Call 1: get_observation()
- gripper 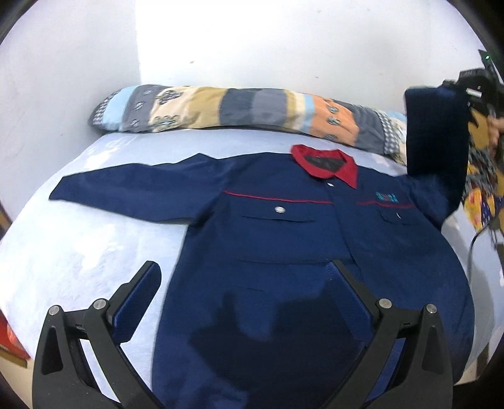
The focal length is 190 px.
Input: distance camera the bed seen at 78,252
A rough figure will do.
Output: Around 0.25 m
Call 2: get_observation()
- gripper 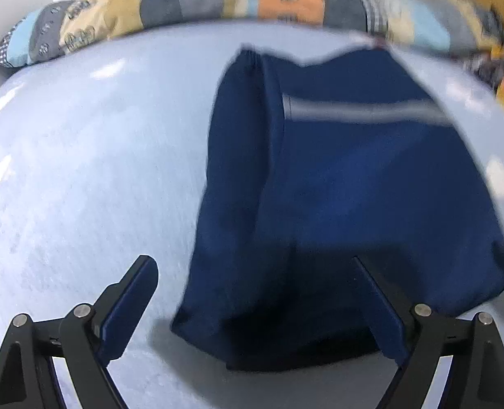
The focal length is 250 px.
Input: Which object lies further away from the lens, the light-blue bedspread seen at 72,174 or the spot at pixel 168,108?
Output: The spot at pixel 168,108
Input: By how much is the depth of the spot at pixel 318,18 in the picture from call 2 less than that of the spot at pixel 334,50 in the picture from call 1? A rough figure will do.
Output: 0.23 m
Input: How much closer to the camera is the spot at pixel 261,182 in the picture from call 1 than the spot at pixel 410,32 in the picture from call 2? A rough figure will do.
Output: 0.08 m
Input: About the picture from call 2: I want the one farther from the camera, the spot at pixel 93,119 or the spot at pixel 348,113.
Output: The spot at pixel 93,119
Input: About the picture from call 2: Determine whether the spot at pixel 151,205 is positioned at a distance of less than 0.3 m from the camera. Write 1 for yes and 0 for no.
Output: 1
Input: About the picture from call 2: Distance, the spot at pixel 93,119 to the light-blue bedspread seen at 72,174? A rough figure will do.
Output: Around 0.10 m
